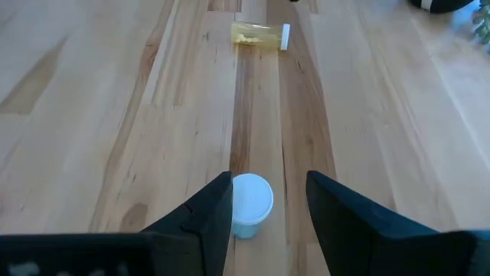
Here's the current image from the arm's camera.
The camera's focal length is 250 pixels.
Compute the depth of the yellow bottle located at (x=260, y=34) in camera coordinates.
around 0.282m
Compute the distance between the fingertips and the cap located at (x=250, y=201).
around 0.026m
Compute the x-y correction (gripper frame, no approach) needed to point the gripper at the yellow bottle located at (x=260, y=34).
0.001m right and 0.067m up
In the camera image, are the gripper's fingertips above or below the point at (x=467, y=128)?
below
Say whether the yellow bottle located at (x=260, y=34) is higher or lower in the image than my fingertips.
higher
